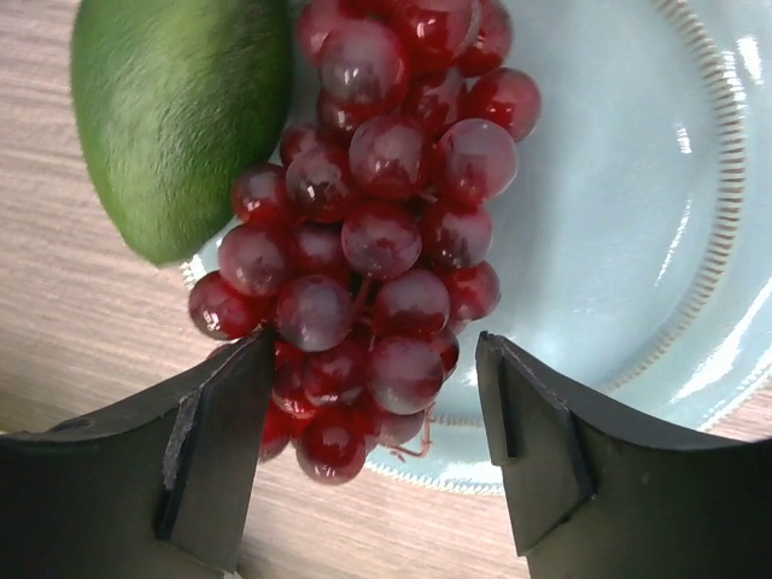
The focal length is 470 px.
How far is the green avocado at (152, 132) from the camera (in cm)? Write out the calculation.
Actual size ≈ 5.4 cm
Endpoints: (79, 132), (280, 132)
Size in pixels = 280 − 79 = 201 px
Distance = focal length × actual size / size in pixels = 470 × 5.4 / 201 = 12.6 cm
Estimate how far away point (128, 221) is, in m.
0.140
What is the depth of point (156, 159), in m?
0.127
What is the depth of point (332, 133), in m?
0.129
